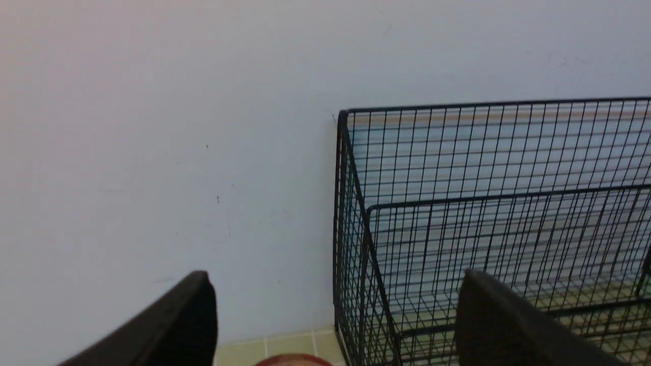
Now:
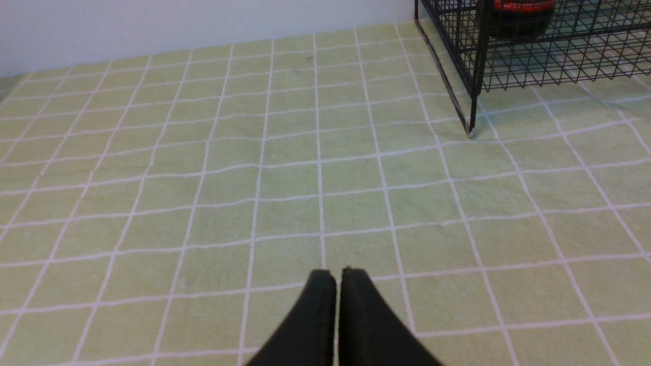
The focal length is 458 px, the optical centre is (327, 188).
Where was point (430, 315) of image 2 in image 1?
out of view
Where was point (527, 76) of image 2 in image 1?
out of view
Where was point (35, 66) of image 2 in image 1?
out of view
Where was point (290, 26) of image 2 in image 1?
hidden
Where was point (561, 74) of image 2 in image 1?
out of view
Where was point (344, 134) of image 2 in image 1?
out of view
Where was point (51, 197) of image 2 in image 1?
out of view
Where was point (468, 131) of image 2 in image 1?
out of view
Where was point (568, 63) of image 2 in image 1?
out of view
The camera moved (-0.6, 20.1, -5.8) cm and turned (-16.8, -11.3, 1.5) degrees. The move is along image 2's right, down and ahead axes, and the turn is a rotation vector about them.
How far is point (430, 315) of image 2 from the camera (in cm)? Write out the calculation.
In image 1: out of view, so can't triangulate
Depth by eye ≈ 26.3 cm
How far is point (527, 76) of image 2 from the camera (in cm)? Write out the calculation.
In image 1: out of view, so can't triangulate
Depth by eye ≈ 43.8 cm
